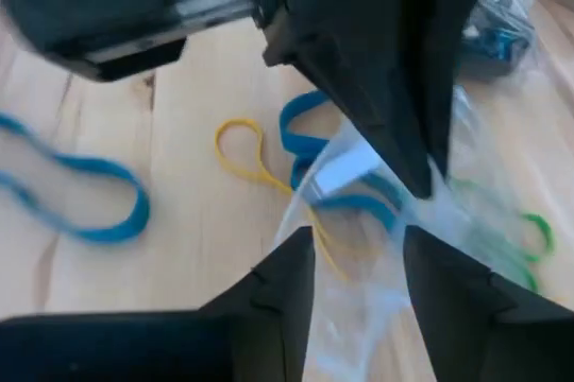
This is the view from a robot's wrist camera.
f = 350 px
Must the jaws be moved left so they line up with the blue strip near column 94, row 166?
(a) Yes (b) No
(a) Yes
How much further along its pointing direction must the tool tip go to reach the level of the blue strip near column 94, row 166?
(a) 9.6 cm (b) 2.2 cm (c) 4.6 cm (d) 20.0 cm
(a) 9.6 cm
